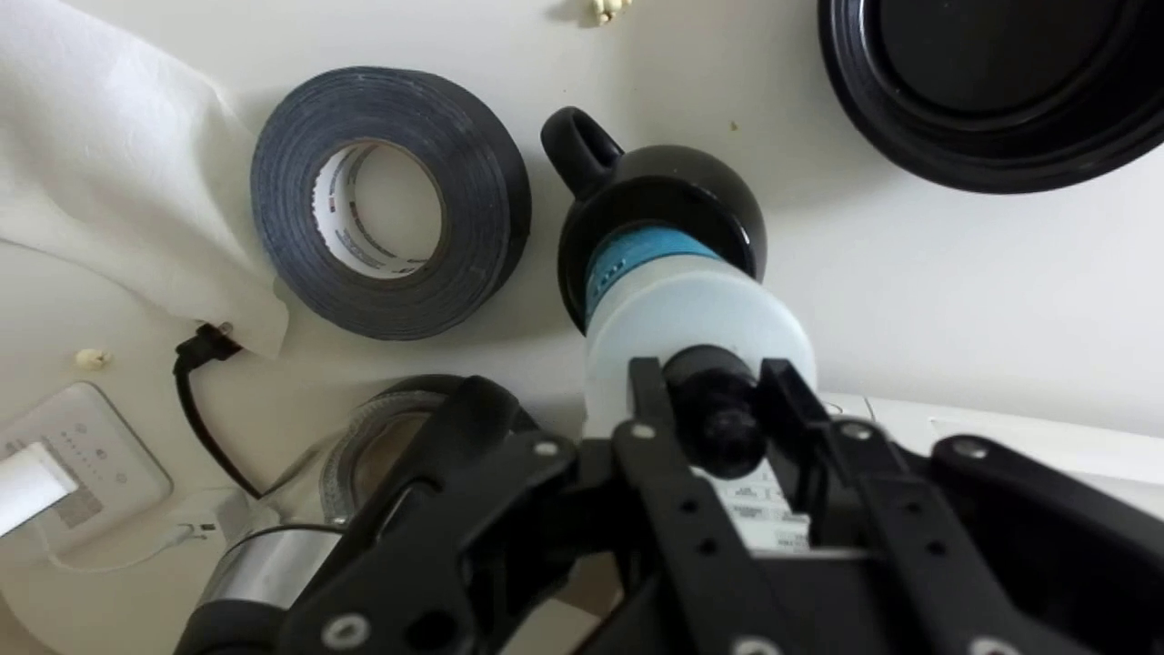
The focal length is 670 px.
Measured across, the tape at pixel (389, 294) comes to 0.159 meters.
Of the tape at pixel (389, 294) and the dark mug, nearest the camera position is the dark mug.
